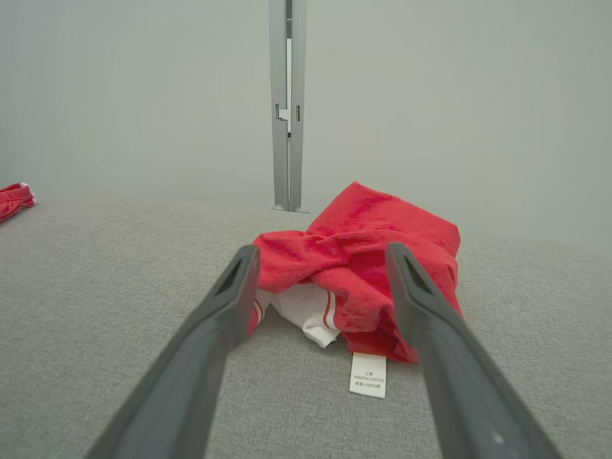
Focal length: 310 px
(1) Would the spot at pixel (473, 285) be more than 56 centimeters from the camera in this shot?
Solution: no
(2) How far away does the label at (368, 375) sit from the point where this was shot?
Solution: 23.8 centimeters
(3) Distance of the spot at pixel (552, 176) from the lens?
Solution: 71.6 centimeters
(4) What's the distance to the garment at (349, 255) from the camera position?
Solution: 25.1 centimeters
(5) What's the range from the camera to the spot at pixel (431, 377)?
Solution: 7.0 centimeters
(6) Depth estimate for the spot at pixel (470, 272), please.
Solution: 37.3 centimeters
